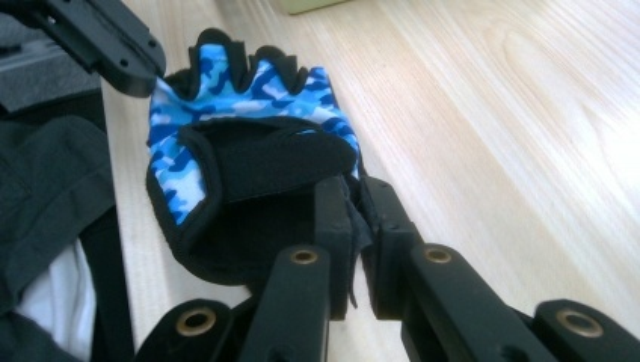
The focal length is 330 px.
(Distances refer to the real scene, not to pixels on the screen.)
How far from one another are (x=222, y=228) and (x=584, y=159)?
7.46 inches

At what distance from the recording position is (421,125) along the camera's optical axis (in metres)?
0.18

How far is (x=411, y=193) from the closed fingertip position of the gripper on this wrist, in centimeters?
6.4

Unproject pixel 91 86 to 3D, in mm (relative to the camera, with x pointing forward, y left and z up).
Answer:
(1020, 714, 295)

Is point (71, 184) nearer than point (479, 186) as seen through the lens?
No

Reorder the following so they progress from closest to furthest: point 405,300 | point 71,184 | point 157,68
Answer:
point 405,300 → point 157,68 → point 71,184

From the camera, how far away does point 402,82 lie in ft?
0.65

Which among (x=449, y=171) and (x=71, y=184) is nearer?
(x=449, y=171)

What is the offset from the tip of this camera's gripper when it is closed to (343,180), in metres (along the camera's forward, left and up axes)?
(-0.023, 0.002, 0.007)

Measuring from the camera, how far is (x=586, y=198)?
0.16m

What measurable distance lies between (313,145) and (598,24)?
0.816ft

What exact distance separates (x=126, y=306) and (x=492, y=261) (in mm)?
223

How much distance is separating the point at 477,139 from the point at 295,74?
10.5 centimetres

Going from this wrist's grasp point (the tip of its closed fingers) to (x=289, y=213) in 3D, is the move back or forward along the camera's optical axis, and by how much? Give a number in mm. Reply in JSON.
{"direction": "back", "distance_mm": 20}

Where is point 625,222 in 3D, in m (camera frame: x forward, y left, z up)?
(0.157, -0.148, -0.020)

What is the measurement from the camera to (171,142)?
100 mm

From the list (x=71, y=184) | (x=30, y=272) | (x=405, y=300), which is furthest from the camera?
(x=71, y=184)

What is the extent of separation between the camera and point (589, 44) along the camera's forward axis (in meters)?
0.21

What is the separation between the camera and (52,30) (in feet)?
0.40

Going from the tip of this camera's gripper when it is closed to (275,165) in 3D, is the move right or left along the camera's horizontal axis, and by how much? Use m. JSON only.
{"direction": "left", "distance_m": 0.021}

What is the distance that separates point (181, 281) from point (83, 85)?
1.17m

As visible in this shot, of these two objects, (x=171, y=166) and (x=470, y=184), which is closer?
(x=171, y=166)

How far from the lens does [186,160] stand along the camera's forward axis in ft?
0.31

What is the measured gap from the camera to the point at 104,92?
195 mm

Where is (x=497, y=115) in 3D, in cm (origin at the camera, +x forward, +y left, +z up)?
(18.7, -10.2, 3.7)

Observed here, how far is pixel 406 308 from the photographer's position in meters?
0.07

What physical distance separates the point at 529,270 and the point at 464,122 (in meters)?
0.08
